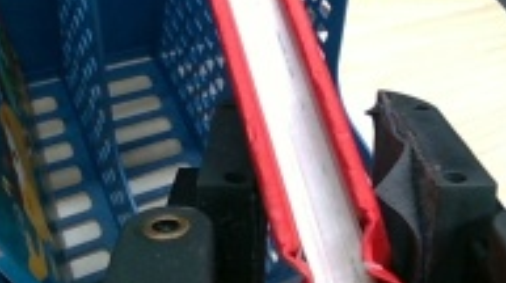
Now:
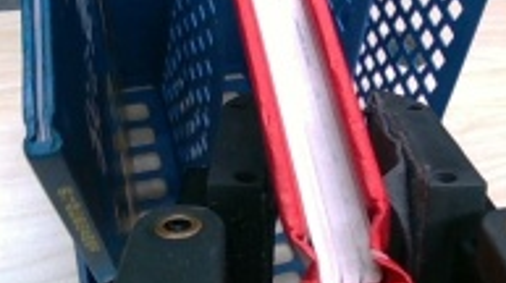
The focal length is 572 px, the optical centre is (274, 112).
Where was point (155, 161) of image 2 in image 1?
[67, 150]
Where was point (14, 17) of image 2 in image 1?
out of view
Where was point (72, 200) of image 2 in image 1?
out of view
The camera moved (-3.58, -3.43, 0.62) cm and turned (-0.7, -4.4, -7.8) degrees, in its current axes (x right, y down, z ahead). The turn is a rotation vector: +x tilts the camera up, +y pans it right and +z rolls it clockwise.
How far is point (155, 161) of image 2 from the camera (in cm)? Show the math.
In image 1: (67, 150)
Lens distortion: small
Corrected for the turn = (67, 150) rotated by (0.7, 4.4, 7.8) degrees = (113, 117)
Shift in y = 117 - 161 = -44 px
Pixels from centre = 117 - 112 = 5 px
Depth = (focal length * move down - pixels from centre * move ahead) / shift = (572 * (-3.43) - 5 * 0.62) / (-44) = (-1961.96 - 3.1) / (-44) = -1965.06 / (-44) = 44.7 cm
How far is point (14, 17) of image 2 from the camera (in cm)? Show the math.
In image 1: out of view, so can't triangulate
Depth by eye: about 49.9 cm
